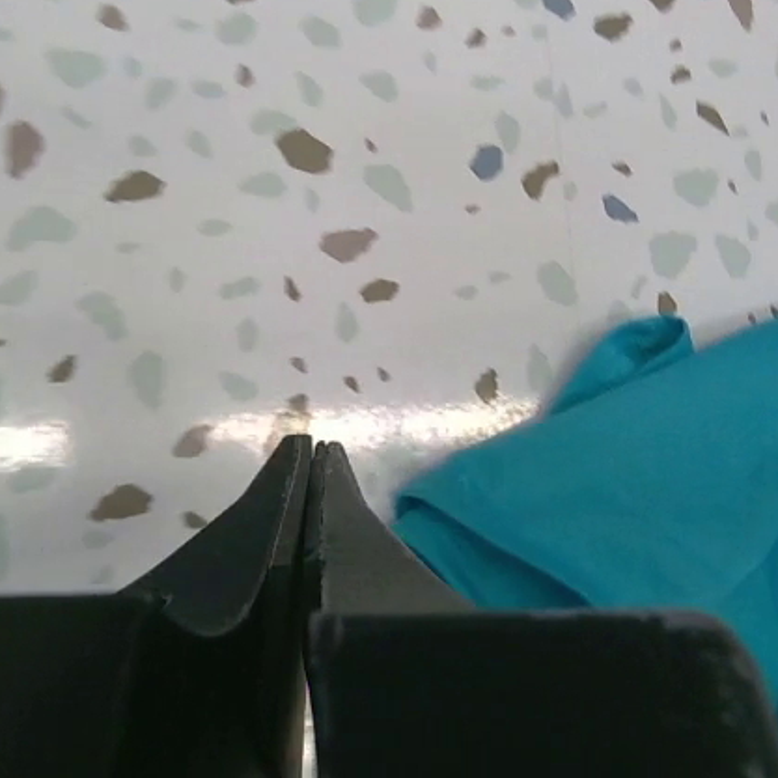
Relative to the jaws, the side-to-side position of the teal cloth seen at (x=745, y=480) is 146 millimetres to the right.
Moving straight along its axis, the tool tip reaches the level of the teal cloth seen at (x=745, y=480) after 50 millimetres.
